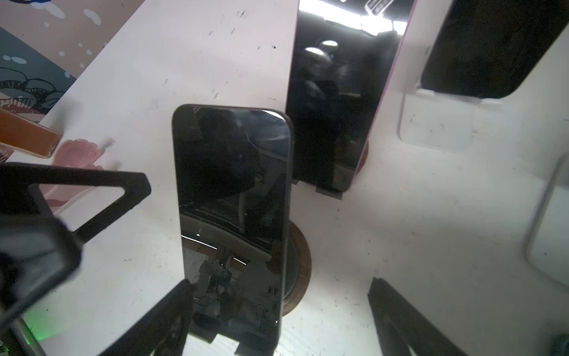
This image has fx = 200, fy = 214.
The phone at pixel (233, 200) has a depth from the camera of 0.115 m.
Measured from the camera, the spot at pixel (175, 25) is 0.358 m away.
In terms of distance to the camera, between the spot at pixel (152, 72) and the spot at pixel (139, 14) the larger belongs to the spot at pixel (139, 14).
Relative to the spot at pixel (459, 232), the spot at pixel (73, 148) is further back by 0.078 m.
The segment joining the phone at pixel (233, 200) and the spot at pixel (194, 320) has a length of 0.089 m.
